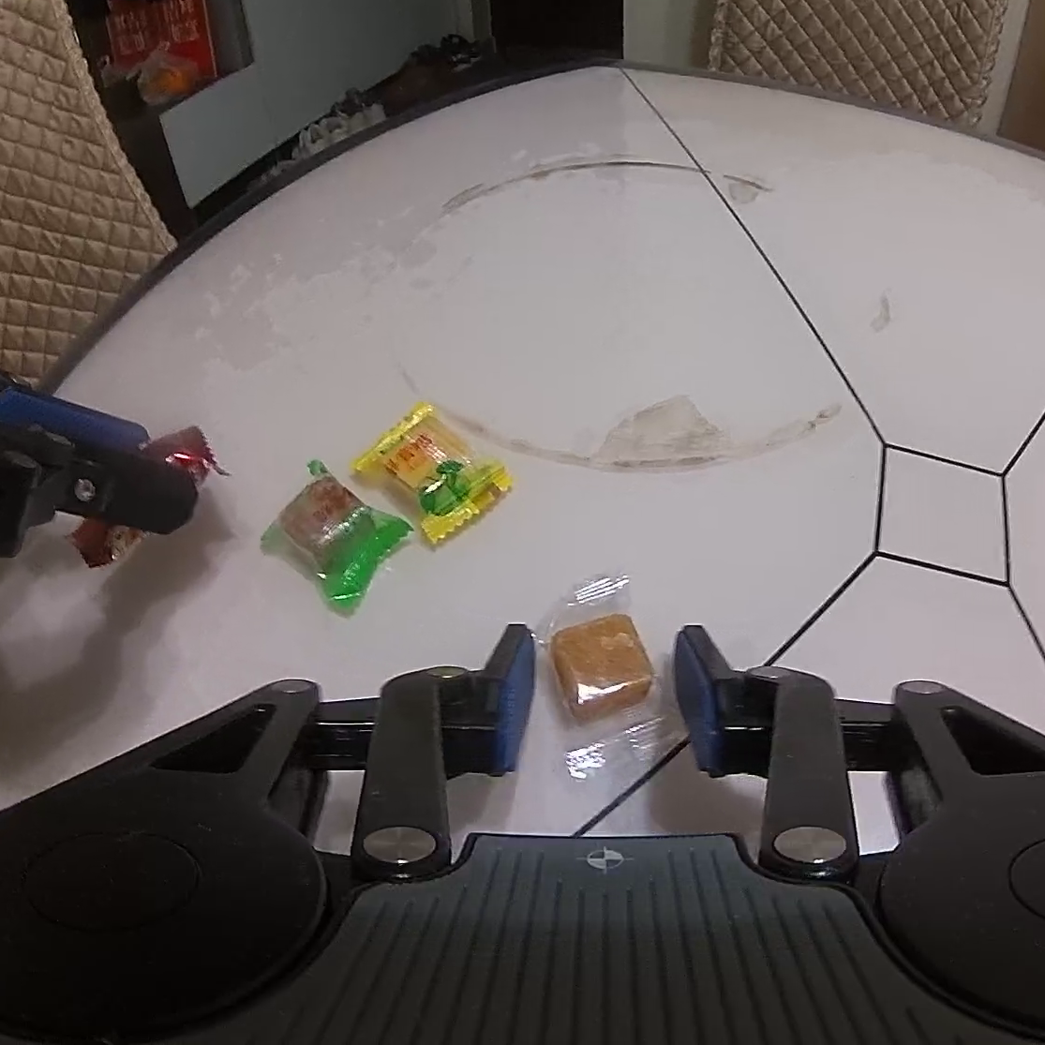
Give your best guess for how wide the brown biscuit near [603, 666] is. Use millimetres. Number only. -> 21
Range to the brown biscuit near [603, 666]? Use millimetres. Number only. -> 156
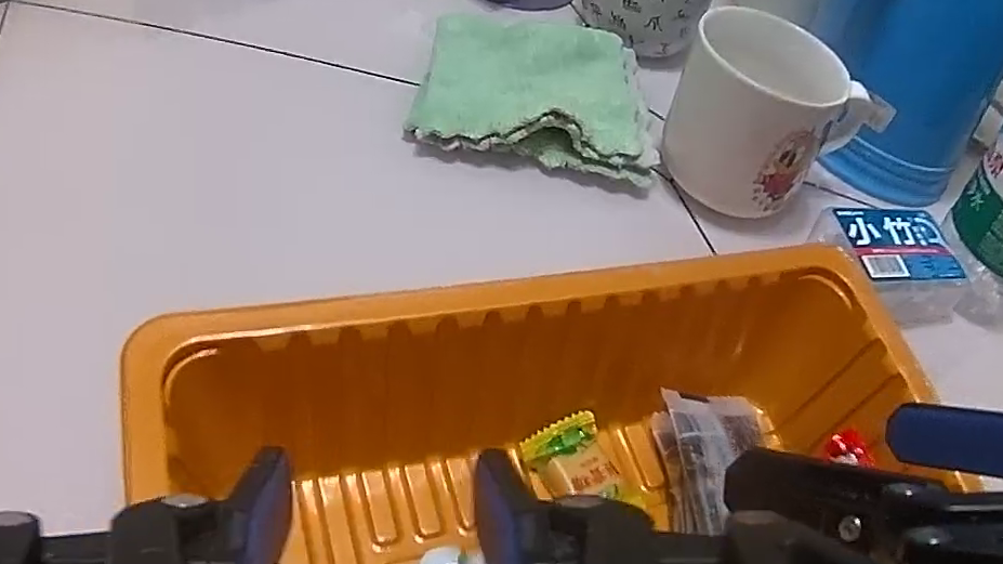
Give your best guess for how wide the green cloth is. Use millimetres. Number only. -> 117
Range to the white mug near [765, 94]? Use millimetres. Number only. -> 325
